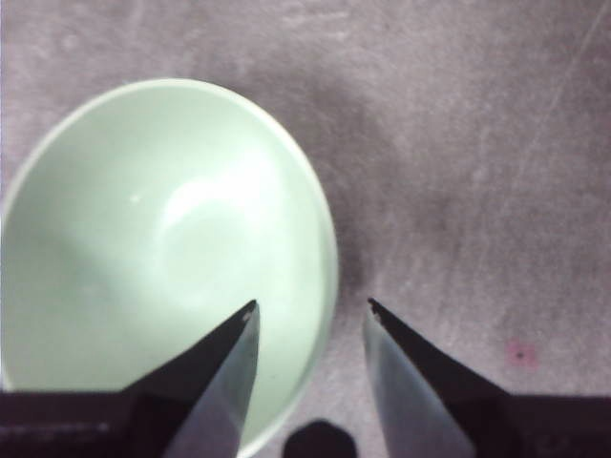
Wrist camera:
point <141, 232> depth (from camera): 210 mm
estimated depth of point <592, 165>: 161 mm
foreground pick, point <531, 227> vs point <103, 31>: point <531, 227>
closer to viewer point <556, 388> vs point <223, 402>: point <223, 402>
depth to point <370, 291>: 178 mm
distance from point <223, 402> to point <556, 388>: 125 mm
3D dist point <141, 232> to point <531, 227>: 172 mm
